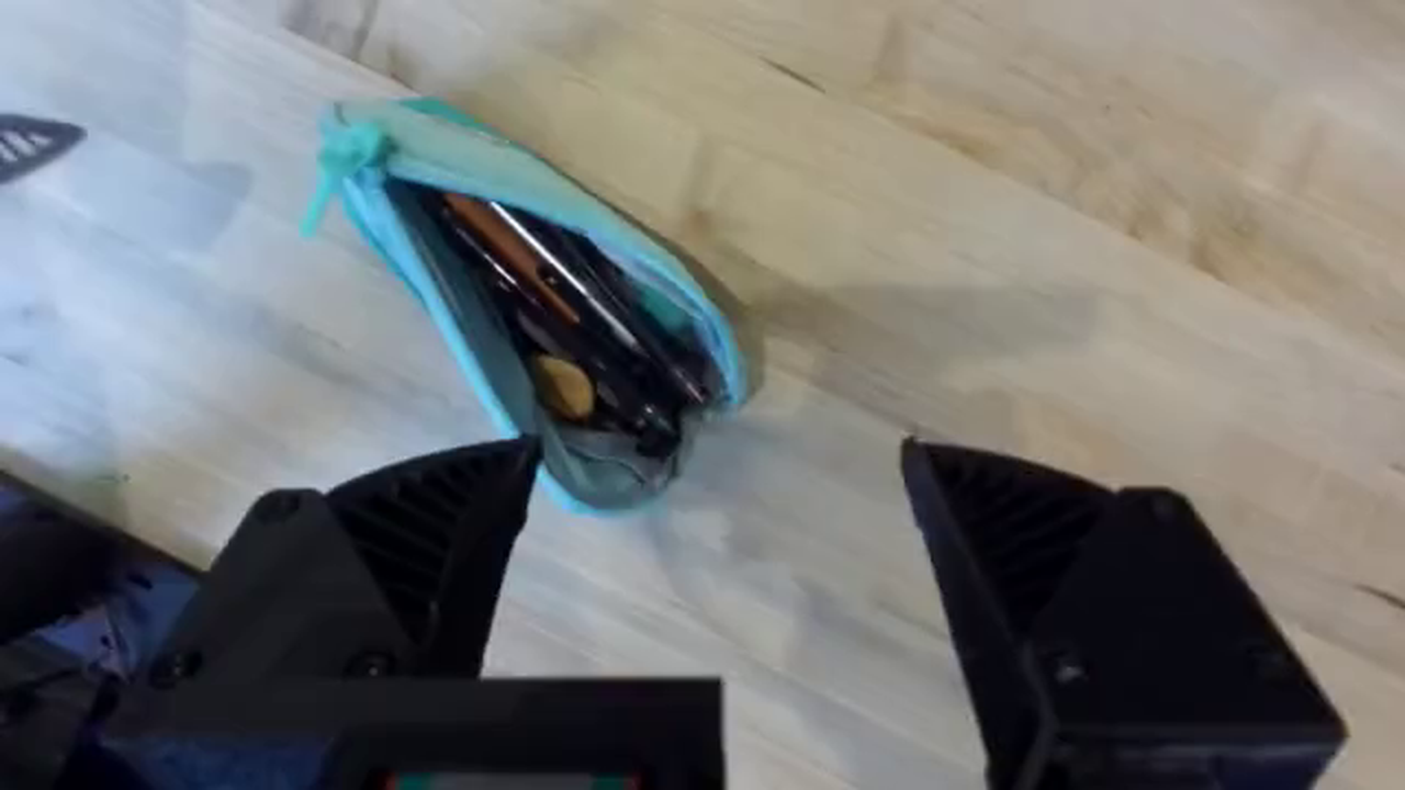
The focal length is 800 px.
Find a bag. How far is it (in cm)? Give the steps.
Location: (429, 167)
Edge pixels: (450, 343), (599, 198)
Apparent size = √((599 − 450)² + (343 − 198)²) = 208 px
True size ≈ 8.7 cm
Distance from the camera = focal length × true size / apparent size = 800 × 8.7 / 208 = 33.5 cm
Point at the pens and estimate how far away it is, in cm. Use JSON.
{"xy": [567, 284], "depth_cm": 38.1}
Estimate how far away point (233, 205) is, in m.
0.43
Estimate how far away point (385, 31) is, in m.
0.41
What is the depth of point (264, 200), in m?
0.43
